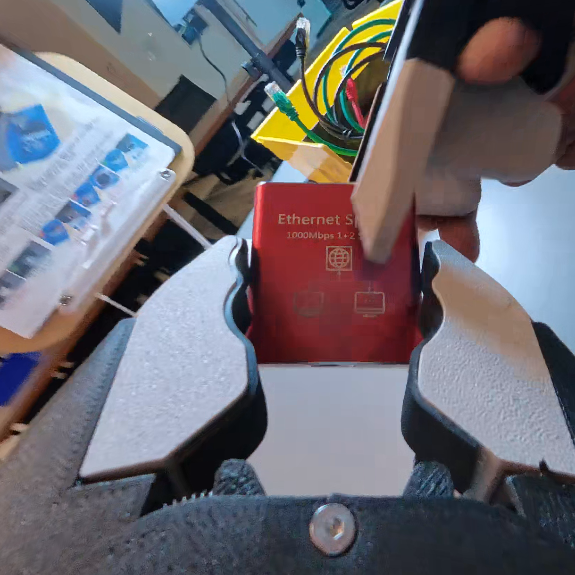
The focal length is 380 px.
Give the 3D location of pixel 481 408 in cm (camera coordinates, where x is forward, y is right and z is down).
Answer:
(6.7, 3.6, 2.2)

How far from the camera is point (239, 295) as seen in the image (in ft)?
0.341

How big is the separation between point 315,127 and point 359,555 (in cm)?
44.0

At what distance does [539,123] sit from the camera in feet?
0.347

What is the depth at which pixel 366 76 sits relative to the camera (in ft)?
1.389

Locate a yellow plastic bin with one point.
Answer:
(324, 129)

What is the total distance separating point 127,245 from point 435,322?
474 mm

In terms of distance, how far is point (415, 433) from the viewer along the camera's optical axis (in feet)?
0.238

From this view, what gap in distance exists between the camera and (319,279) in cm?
12.3

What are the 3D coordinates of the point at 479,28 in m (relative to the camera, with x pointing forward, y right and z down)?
(0.098, 0.056, -0.074)

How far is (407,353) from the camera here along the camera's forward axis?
0.377 ft

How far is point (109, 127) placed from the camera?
0.518 metres

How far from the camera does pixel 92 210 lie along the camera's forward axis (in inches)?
19.66

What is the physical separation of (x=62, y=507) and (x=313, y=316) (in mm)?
75

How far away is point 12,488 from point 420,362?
7.1 cm
